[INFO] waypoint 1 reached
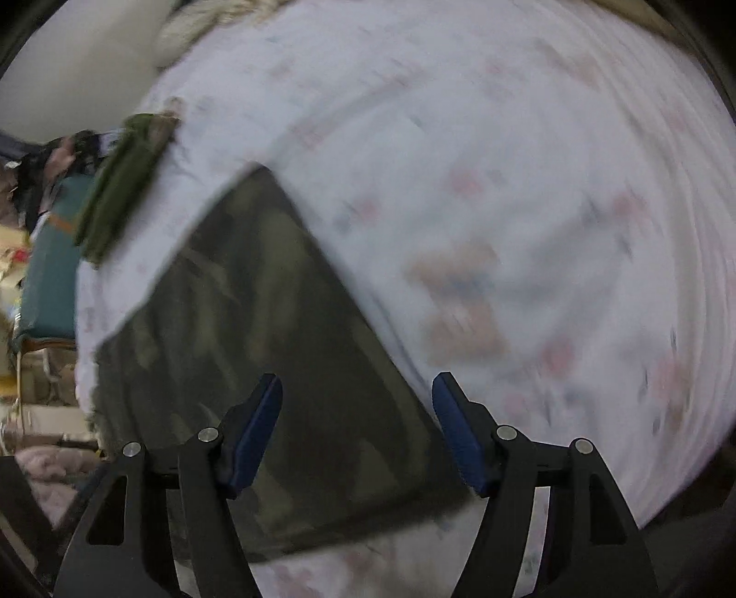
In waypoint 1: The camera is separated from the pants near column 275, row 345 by 17.3 centimeters.
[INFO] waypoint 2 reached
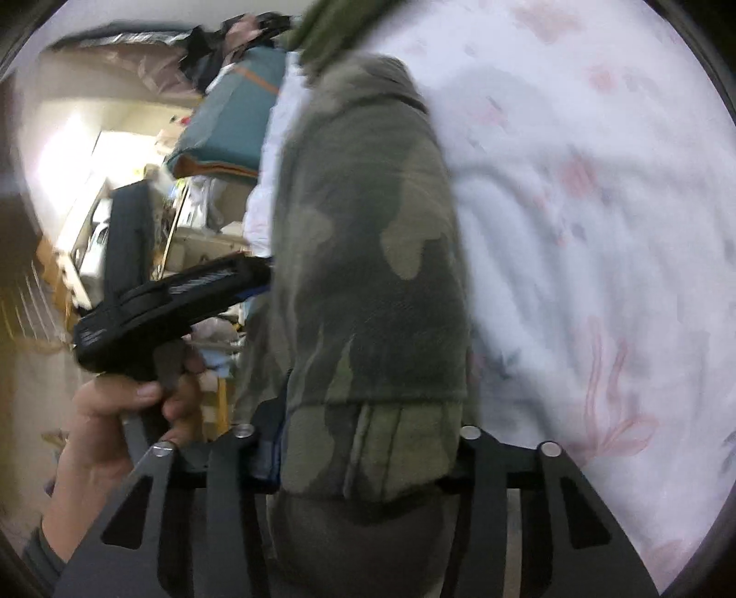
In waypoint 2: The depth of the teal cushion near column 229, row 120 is 48.3 centimeters.
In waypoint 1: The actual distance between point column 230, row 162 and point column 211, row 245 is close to 11.2 centimeters.
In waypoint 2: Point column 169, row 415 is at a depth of 13.7 centimeters.
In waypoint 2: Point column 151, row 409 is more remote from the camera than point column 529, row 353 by 3.1 centimeters.
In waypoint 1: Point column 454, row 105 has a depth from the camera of 15.0 centimeters.
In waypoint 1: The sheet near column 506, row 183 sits 13.1 centimeters from the camera.
